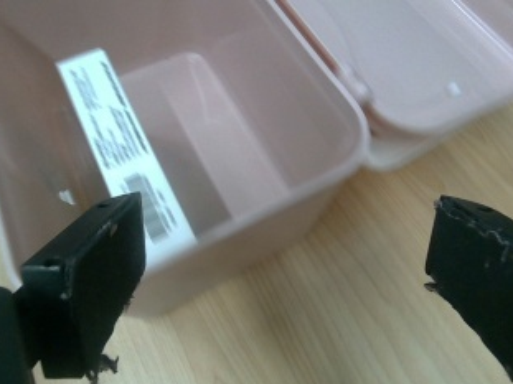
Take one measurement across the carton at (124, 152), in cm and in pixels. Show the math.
Actual size: about 2.8 cm
Endpoints: (98, 165), (147, 142)
Apparent size = sqrt((147 - 98)^2 + (165 - 142)^2) = 54 px
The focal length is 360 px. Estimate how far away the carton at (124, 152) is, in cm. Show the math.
Distance from the camera = focal length * actual size / apparent size = 360 * 2.8 / 54 = 18.7 cm
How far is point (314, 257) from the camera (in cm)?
26.5
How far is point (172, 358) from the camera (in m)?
0.237
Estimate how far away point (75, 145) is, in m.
0.279
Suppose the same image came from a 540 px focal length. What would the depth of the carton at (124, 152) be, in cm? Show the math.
Distance from the camera = focal length * actual size / apparent size = 540 * 2.8 / 54 = 28.0 cm
